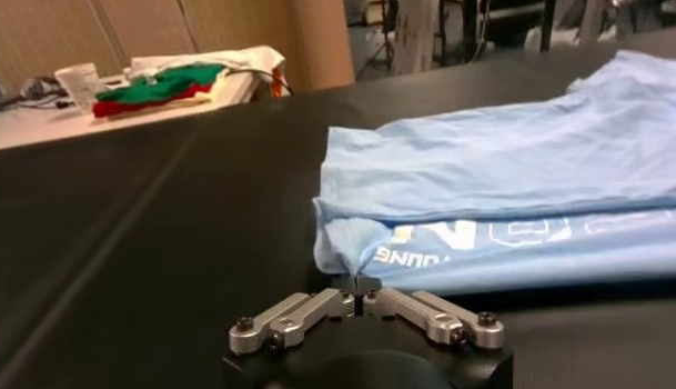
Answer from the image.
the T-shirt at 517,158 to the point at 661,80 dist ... 22.7 cm.
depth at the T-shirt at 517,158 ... 33.2 cm.
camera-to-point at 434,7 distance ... 221.9 cm.
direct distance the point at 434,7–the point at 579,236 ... 232.2 cm.
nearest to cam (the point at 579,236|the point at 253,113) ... The point at 579,236.
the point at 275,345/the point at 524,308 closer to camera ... The point at 275,345.
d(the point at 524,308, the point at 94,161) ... 58.5 cm.
